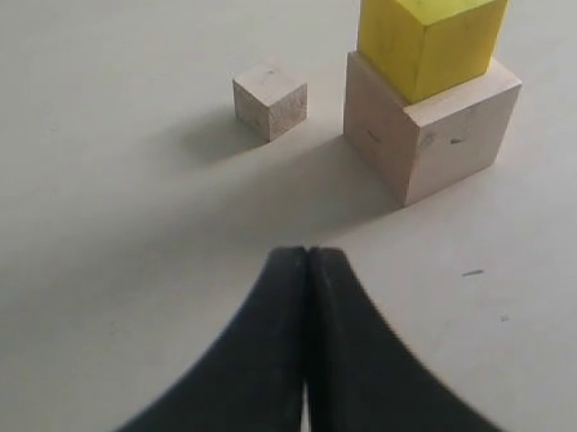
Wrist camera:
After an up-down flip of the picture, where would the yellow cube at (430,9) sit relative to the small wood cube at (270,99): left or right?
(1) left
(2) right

2

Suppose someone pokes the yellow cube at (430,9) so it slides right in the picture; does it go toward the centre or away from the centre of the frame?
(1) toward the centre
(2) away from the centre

2

